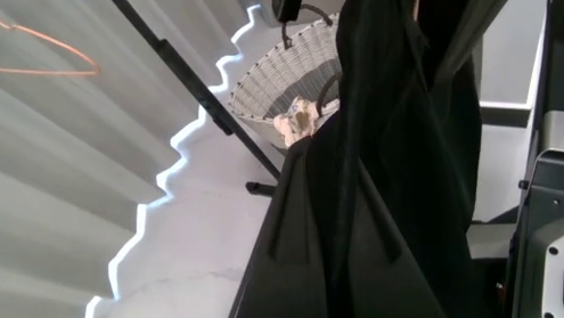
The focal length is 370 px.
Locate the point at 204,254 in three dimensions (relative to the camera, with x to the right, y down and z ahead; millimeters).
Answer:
(-272, 336, 1298)

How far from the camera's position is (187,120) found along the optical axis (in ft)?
5.208

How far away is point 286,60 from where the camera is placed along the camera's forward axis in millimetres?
1051

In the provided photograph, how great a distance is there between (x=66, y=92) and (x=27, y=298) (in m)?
0.632

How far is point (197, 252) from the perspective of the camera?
1.310 metres

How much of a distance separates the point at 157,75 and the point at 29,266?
2.526 ft

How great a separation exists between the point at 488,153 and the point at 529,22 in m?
0.390

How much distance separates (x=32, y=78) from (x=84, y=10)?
0.892ft

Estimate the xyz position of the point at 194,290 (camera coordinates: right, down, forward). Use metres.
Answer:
(-0.295, 0.439, 1.239)

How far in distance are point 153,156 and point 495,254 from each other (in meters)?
1.191

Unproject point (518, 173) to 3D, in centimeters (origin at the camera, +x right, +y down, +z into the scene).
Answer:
(66.8, 4.2, 102.9)

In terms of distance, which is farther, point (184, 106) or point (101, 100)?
point (184, 106)

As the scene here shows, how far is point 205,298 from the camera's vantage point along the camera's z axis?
3.971 feet

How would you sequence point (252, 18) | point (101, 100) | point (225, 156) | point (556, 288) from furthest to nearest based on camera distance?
1. point (252, 18)
2. point (225, 156)
3. point (101, 100)
4. point (556, 288)

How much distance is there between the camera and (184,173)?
4.981 ft

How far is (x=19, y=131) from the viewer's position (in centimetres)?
104.7

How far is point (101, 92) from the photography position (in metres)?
1.237

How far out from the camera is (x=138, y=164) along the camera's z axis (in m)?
1.393

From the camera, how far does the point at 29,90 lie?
3.422 feet

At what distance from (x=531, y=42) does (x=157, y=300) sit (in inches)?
52.92

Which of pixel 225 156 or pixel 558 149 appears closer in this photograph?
pixel 558 149

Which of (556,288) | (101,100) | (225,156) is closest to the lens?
(556,288)
